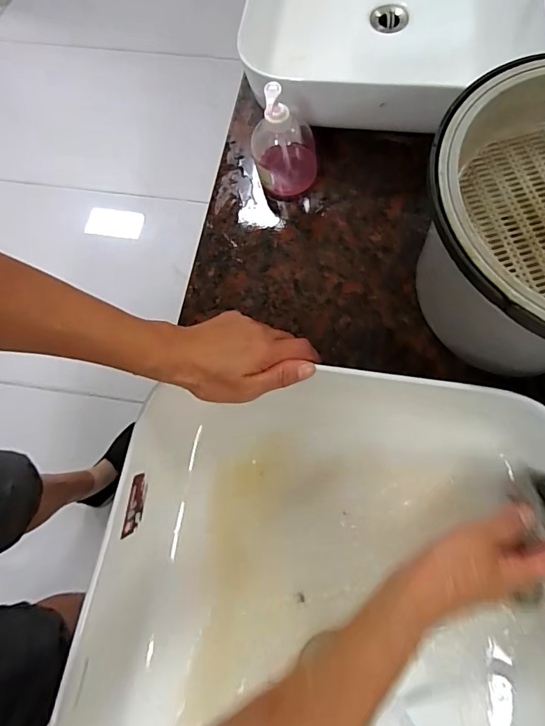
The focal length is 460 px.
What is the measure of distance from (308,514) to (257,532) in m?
0.052

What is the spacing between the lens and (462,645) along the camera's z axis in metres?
0.470

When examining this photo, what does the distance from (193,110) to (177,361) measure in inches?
65.10

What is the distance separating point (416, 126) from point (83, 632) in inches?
24.16

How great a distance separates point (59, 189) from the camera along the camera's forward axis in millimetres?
1449

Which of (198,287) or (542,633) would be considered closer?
(542,633)

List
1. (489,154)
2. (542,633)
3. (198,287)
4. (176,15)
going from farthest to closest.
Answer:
(176,15) > (198,287) > (542,633) > (489,154)

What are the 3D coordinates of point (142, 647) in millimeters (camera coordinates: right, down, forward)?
(-101, 215, 464)

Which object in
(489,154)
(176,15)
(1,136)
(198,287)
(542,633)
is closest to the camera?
(489,154)

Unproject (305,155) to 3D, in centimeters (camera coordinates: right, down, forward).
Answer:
(4.6, -29.8, 59.2)

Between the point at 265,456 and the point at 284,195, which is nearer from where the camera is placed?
the point at 265,456

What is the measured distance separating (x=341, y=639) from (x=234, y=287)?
370 millimetres

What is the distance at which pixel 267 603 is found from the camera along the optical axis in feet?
1.628

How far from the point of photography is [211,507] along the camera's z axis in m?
0.510

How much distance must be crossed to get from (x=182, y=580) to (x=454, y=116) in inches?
18.62

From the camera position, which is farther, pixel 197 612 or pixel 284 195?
pixel 284 195

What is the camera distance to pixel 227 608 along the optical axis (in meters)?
0.489

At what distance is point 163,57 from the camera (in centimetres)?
151.4

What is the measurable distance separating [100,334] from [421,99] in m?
0.437

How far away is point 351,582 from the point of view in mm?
499

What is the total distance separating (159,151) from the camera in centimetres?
184.5

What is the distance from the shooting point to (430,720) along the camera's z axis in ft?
1.571

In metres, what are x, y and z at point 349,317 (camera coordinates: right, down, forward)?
(0.098, -0.066, 0.570)
